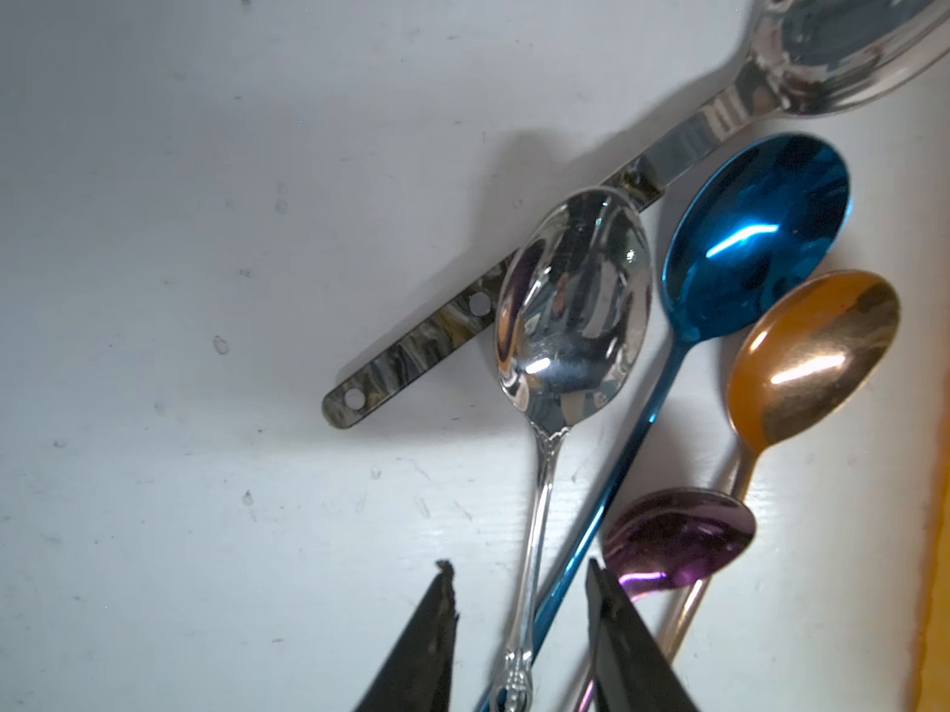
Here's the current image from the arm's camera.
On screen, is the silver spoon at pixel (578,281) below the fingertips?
No.

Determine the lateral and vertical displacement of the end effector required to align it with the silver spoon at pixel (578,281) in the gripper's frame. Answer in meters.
Go 0.014 meters to the right and 0.059 meters up.

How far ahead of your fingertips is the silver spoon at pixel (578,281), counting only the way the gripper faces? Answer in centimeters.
Looks like 3.3 centimeters.

